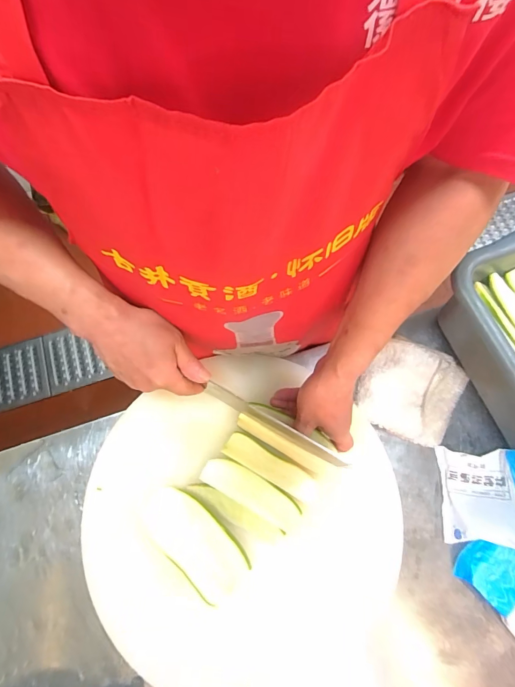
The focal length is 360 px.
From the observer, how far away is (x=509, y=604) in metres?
0.493

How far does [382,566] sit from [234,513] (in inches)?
7.97

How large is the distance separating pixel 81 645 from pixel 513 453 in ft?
2.094

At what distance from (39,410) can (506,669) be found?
4.772ft

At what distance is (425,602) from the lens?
0.516 metres

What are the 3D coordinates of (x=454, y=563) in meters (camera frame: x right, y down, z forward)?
(0.272, 0.302, 0.521)

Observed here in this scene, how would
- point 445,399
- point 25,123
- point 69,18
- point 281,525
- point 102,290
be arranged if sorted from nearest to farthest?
point 69,18 → point 25,123 → point 102,290 → point 281,525 → point 445,399

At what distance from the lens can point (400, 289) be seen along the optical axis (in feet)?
1.204

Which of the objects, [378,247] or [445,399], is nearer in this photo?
[378,247]

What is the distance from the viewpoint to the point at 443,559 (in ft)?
1.715

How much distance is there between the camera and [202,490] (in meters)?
0.498

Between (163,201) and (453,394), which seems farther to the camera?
(453,394)

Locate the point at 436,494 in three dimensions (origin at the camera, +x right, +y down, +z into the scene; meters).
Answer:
(0.262, 0.220, 0.548)

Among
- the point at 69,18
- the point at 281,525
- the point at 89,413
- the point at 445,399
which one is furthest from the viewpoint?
the point at 89,413

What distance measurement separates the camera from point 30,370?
1.391 metres

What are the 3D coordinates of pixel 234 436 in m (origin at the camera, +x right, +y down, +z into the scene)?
(-0.032, 0.129, 0.513)

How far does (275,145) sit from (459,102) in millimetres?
160

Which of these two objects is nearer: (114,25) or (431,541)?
(114,25)

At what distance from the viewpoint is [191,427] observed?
1.729 feet

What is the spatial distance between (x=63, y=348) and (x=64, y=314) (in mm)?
1205

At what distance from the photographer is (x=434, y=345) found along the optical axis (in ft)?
1.998

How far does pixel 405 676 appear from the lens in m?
0.495

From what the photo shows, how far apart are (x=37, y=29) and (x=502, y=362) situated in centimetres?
53.1
